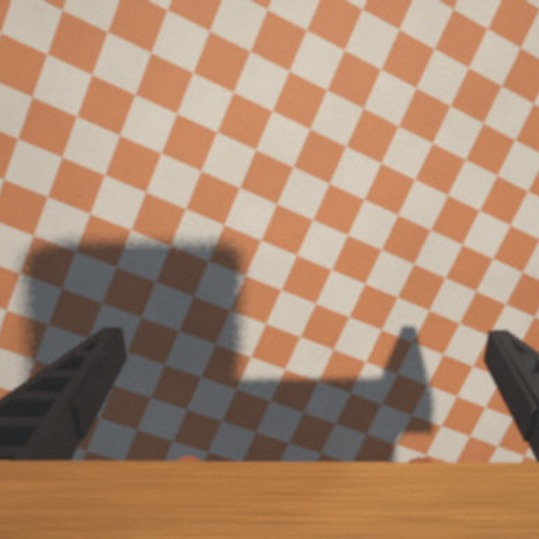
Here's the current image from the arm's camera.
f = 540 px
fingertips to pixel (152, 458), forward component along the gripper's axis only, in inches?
1.2 in

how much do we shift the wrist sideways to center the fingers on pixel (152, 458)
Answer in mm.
left: 56 mm

